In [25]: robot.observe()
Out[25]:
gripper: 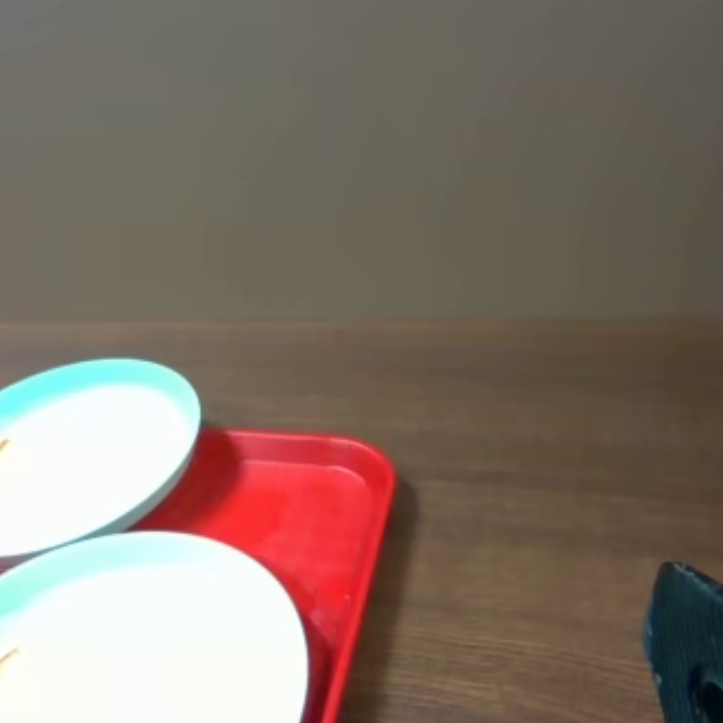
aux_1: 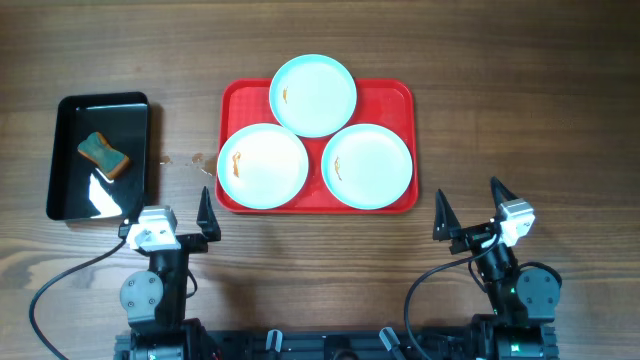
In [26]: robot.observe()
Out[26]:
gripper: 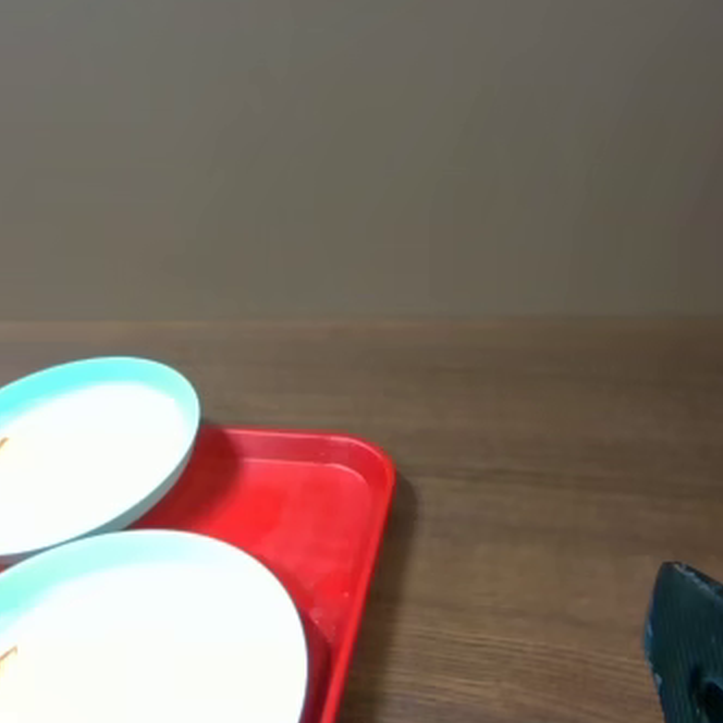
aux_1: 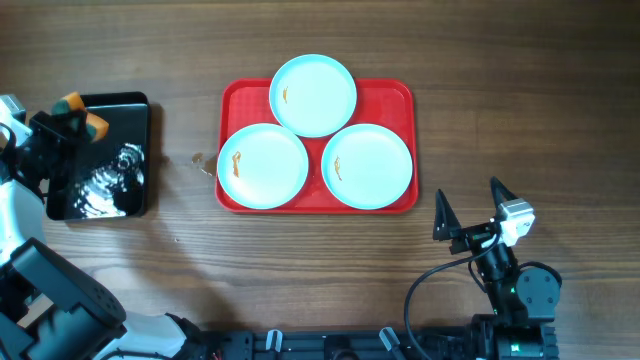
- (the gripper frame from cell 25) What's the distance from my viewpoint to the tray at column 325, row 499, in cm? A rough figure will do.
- About 40 centimetres
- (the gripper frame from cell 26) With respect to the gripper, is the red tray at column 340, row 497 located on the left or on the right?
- Right
